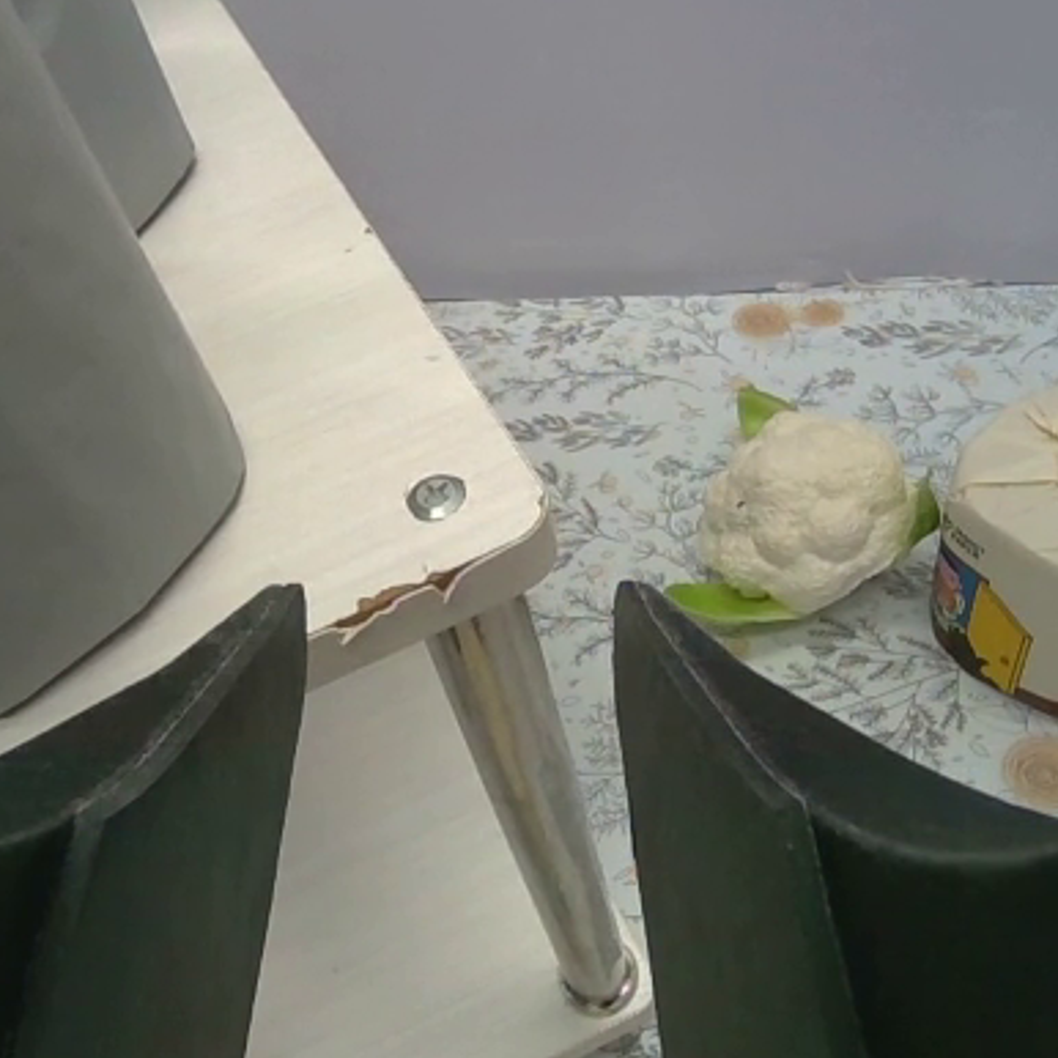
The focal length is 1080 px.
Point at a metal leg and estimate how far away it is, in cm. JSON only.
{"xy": [494, 664], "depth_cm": 23.6}
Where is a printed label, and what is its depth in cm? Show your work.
Position in the image: (979, 634)
Endpoints: (935, 576), (1018, 679)
Size in the image = √((1018 − 935)² + (679 − 576)²) = 132 px
True size ≈ 5.9 cm
Depth = focal length × true size ÷ size in the image = 1080 × 5.9 ÷ 132 = 48.3 cm
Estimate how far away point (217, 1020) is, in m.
0.10
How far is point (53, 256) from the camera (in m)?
0.16
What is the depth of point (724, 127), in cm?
69.8
